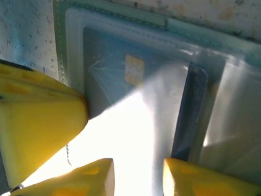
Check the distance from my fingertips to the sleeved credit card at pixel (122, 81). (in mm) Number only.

35

